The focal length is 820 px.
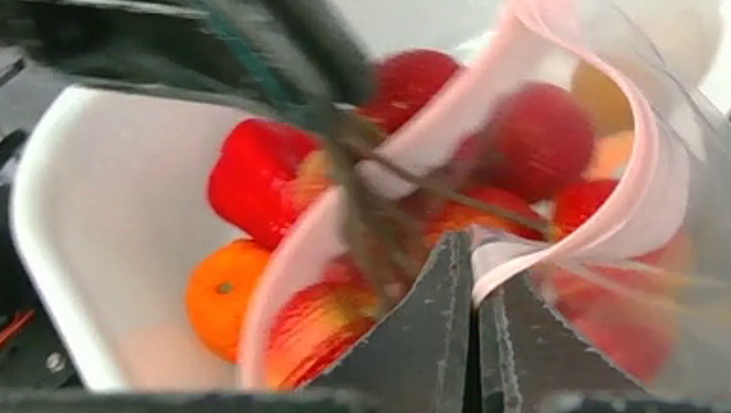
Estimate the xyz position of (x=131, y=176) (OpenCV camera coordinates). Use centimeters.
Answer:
(-13.3, -1.8, 49.9)

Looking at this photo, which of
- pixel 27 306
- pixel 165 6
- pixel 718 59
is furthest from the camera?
pixel 27 306

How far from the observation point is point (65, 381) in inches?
21.64

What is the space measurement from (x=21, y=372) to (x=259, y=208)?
206mm

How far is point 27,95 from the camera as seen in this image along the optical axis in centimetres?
75.7

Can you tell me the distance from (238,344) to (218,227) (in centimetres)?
10.3

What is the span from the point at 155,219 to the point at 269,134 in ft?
0.28

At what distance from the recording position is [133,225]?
498 mm

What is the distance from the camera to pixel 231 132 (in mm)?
513

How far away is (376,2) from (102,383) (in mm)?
289

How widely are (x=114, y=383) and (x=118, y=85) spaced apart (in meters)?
0.20

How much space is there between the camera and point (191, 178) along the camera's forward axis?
0.52 m

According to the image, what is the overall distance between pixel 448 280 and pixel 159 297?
1.259 ft

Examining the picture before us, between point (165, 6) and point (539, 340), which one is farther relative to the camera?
point (165, 6)

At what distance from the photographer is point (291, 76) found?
0.18 metres

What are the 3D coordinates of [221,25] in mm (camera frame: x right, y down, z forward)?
(-30, -40, 181)

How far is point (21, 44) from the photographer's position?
20.3cm

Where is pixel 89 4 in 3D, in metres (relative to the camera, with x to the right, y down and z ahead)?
(-0.063, -0.047, 0.197)

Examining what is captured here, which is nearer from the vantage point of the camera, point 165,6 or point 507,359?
point 507,359

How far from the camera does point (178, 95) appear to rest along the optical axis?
20.3 centimetres

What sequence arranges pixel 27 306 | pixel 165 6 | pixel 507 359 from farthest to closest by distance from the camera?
pixel 27 306 > pixel 165 6 > pixel 507 359

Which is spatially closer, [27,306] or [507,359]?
[507,359]

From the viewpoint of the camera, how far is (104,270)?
45.2cm
